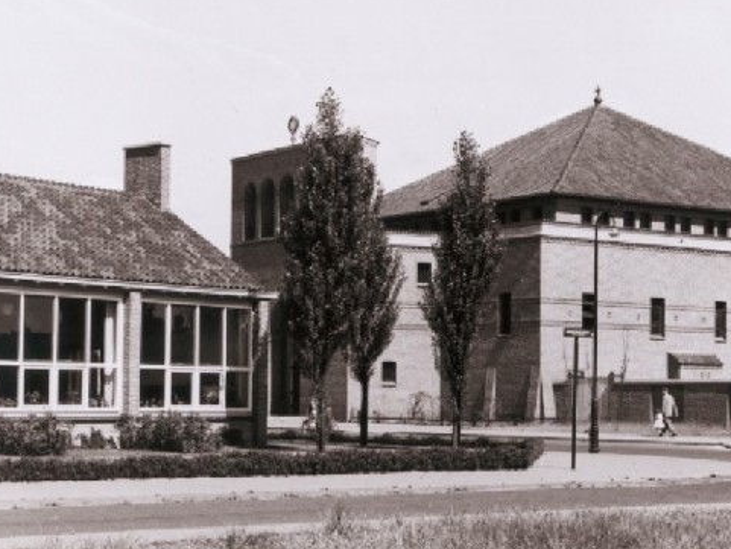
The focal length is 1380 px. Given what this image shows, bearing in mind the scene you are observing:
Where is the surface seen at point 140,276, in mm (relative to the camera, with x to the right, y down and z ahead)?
(-5207, 35, 31988)

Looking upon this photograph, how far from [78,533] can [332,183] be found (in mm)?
17264

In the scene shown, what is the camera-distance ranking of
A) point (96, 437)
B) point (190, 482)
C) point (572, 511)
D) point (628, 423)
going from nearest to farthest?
point (572, 511), point (190, 482), point (96, 437), point (628, 423)

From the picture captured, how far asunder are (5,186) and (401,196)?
4062 cm

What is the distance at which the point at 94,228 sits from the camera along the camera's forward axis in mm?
33394

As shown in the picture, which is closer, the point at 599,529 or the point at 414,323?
the point at 599,529

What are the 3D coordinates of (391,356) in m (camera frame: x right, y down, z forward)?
(1.14, 3.63, 60.79)

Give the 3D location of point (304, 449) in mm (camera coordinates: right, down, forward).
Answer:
(-1418, 4080, 32147)

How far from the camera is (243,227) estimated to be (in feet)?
209

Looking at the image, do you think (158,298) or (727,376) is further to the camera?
(727,376)

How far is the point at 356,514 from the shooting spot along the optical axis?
16293 mm

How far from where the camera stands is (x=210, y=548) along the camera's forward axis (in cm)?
1218

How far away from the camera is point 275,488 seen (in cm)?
2021

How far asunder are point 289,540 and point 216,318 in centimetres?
2171

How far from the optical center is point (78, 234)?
32586 millimetres

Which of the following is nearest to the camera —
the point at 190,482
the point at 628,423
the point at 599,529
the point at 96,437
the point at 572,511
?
the point at 599,529

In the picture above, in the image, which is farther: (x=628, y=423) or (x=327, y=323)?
(x=628, y=423)

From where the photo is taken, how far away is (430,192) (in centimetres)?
6971

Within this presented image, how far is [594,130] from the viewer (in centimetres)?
6650

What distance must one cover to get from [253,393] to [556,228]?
28469mm

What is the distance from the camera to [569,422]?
57380mm

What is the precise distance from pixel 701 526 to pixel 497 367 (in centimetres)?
4719

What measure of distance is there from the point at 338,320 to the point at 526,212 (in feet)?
108
